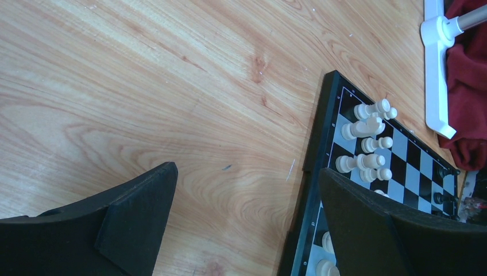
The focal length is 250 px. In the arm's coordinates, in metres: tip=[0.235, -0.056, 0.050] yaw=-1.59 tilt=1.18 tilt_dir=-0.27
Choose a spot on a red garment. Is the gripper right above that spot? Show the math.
Red garment: at (460, 63)
Going straight down, the gripper lands at: (216, 176)
Offset right in the image ≈ 0.375 m
Offset up in the image ≈ 0.191 m
Image right, in the arm's axes = (cos(yaw), sin(yaw)) = (cos(-1.59), sin(-1.59)) = (-0.019, -1.000)
Image up, in the arm's axes = (-sin(yaw), cos(yaw)) = (1.000, -0.019)
Move = offset right × image right + offset up × image up = 0.375 × (-0.019, -1.000) + 0.191 × (1.000, -0.019) = (0.184, -0.379) m
Target = tip + move = (0.235, -0.056) + (0.184, -0.379) = (0.419, -0.435) m
Length of the move = √(0.184² + (-0.379)²) = 0.421 m
Lined up (within 0.02 m)? 0.421 ≥ 0.02, so no
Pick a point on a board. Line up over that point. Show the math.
Board: at (414, 163)
Going straight down, the gripper lands at: (216, 176)
Offset right in the image ≈ 0.261 m
Offset up in the image ≈ 0.031 m
Image right, in the arm's axes = (cos(yaw), sin(yaw)) = (cos(-1.59), sin(-1.59)) = (-0.019, -1.000)
Image up, in the arm's axes = (-sin(yaw), cos(yaw)) = (1.000, -0.019)
Move = offset right × image right + offset up × image up = 0.261 × (-0.019, -1.000) + 0.031 × (1.000, -0.019) = (0.026, -0.262) m
Target = tip + move = (0.235, -0.056) + (0.026, -0.262) = (0.261, -0.318) m
Length of the move = √(0.026² + (-0.262)²) = 0.263 m
Lined up already (within 0.02 m)? 0.263 ≥ 0.02, so no
